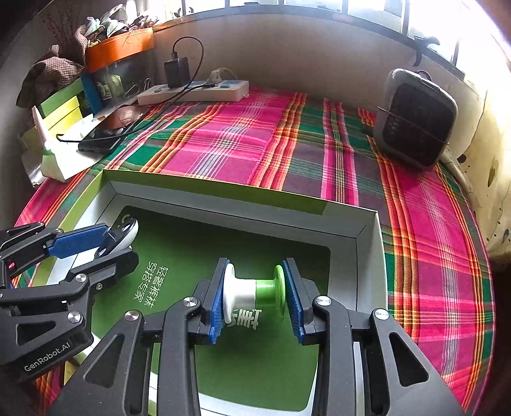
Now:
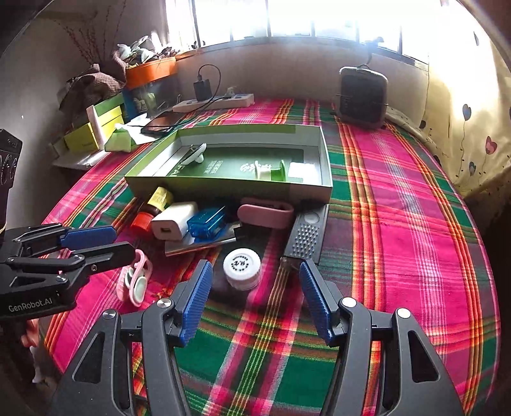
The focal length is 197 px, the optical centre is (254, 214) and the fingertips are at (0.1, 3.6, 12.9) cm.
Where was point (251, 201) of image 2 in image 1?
out of view
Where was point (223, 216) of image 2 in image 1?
out of view
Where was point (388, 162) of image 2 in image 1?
[444, 264]
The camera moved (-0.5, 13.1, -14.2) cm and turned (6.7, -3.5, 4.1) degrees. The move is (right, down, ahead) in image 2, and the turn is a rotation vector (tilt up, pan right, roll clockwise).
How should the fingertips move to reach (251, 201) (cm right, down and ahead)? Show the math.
Match in image 1: out of view, so can't triangulate
Depth ≈ 17.9 cm
Right of the camera = (x − centre x) × depth / focal length = (251 − 254) × 17.9 / 197 = -0.3 cm
Down from the camera = (y − centre y) × depth / focal length = (201 − 214) × 17.9 / 197 = -1.2 cm
Offset = (right, down, depth) − fingertips = (-0.3, -1.2, 17.9) − (0.1, 3.6, 12.9) = (-0.4, -4.8, 5.0) cm
Between the fingers? no
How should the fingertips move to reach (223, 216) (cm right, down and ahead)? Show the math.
Match in image 1: out of view, so can't triangulate
Depth ≈ 16.9 cm
Right of the camera = (x − centre x) × depth / focal length = (223 − 254) × 16.9 / 197 = -2.7 cm
Down from the camera = (y − centre y) × depth / focal length = (216 − 214) × 16.9 / 197 = 0.2 cm
Offset = (right, down, depth) − fingertips = (-2.7, 0.2, 16.9) − (0.1, 3.6, 12.9) = (-2.8, -3.4, 4.0) cm
Between the fingers? no
